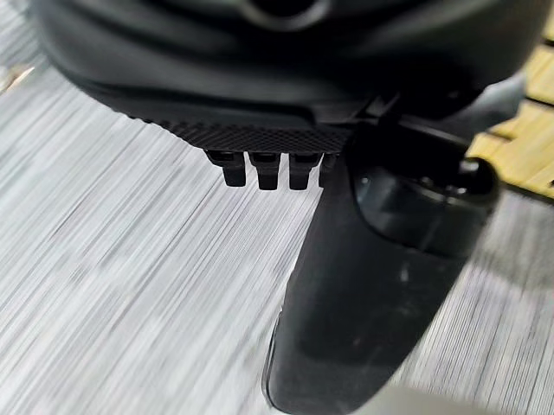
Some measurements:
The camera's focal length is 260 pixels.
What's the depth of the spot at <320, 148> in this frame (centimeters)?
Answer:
7.7
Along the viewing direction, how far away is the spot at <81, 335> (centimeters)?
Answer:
62.8
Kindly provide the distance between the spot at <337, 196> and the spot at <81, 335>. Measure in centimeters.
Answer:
81.1
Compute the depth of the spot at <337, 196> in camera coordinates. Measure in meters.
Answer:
0.062
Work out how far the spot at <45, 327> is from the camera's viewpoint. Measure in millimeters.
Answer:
648
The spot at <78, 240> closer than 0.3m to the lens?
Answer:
No
